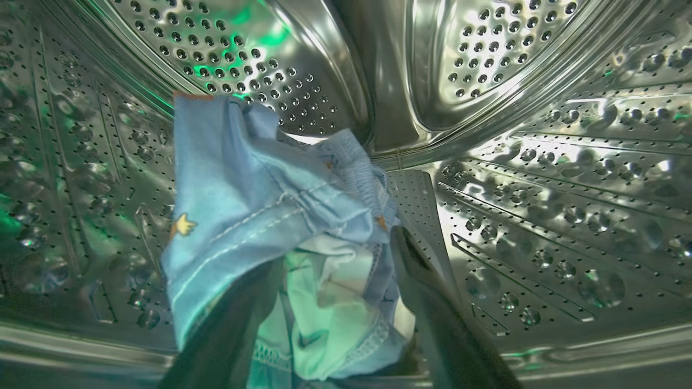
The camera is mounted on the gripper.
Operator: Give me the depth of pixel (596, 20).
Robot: 19.6 cm
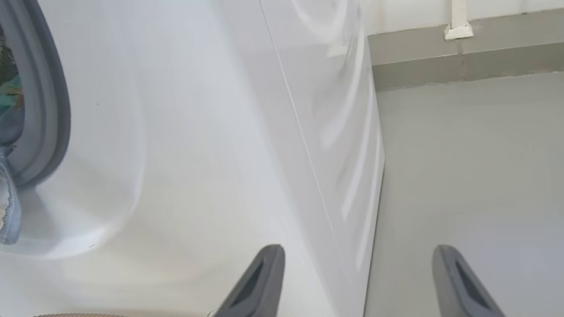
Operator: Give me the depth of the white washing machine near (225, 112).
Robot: 22.7 cm
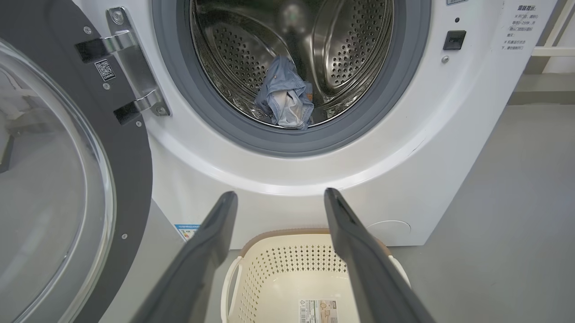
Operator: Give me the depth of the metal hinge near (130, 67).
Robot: 26.0 cm
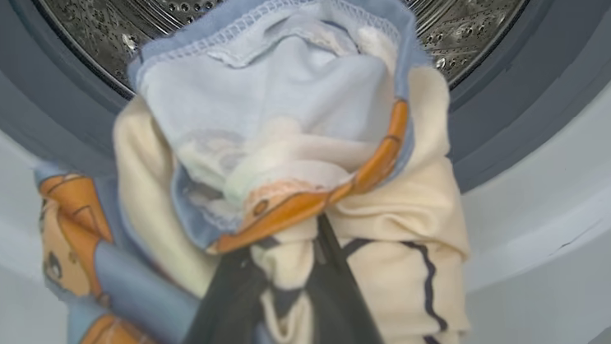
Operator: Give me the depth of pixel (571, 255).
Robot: 26.0 cm
